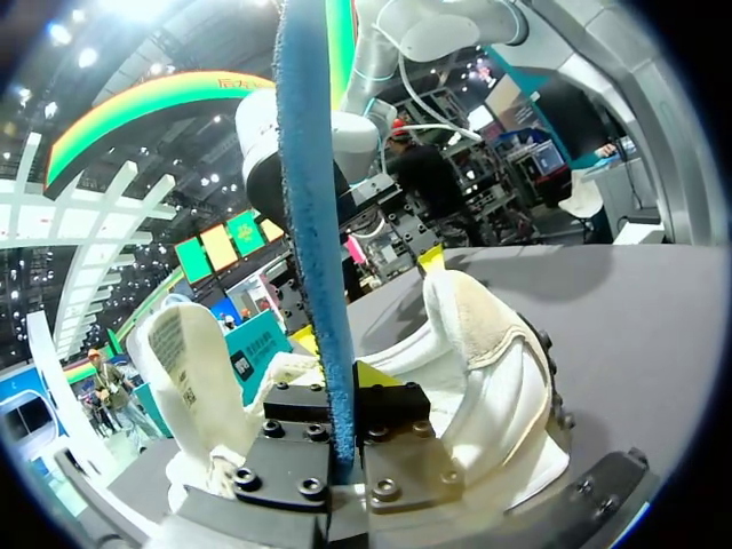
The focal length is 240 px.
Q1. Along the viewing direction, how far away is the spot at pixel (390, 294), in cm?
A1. 70cm

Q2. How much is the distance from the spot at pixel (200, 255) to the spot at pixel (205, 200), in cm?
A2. 163cm

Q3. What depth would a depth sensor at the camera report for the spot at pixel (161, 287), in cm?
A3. 551cm

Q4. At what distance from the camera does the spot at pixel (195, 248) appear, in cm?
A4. 606cm

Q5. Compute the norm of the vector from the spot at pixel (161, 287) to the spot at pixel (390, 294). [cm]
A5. 765cm

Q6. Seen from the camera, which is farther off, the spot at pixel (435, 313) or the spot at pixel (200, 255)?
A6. the spot at pixel (200, 255)

